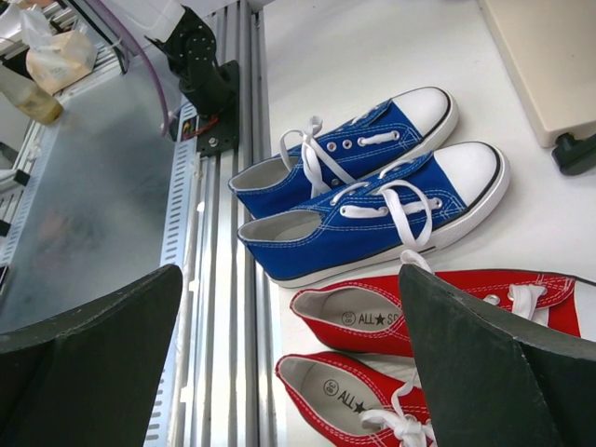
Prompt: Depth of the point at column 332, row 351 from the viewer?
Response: Approx. 31.0 cm.

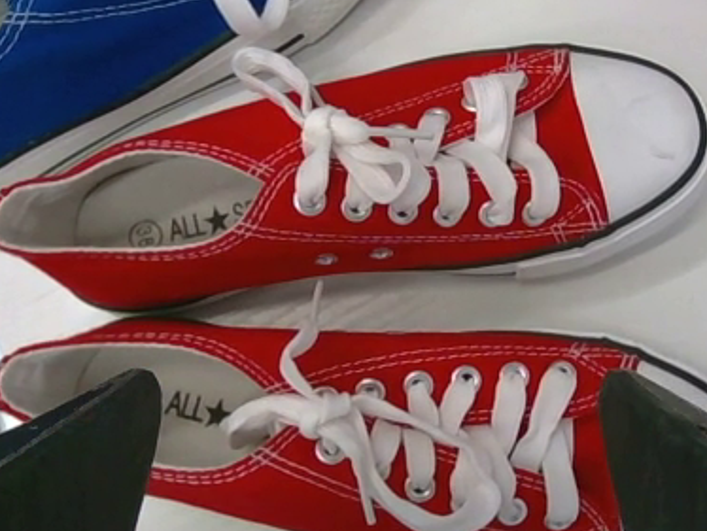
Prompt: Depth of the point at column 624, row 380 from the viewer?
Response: Approx. 13.5 cm.

